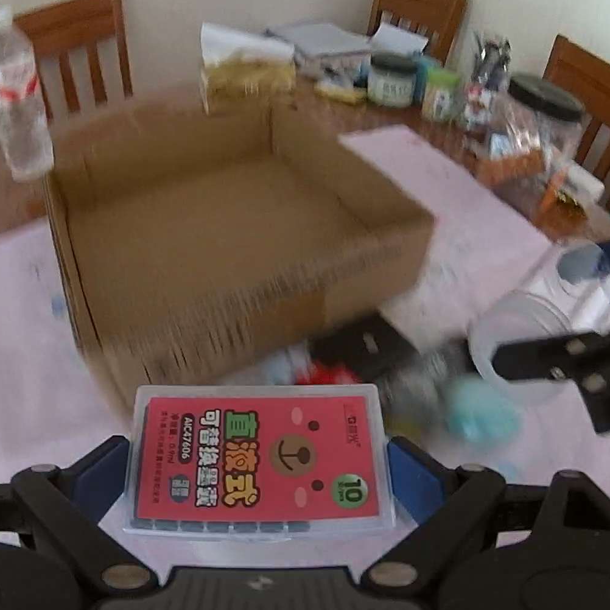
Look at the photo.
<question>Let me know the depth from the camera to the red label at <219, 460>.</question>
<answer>Around 13.8 cm</answer>
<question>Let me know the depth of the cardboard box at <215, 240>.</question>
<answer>Around 37.8 cm</answer>
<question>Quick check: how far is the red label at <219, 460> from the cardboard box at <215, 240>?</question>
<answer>Around 26.9 cm</answer>
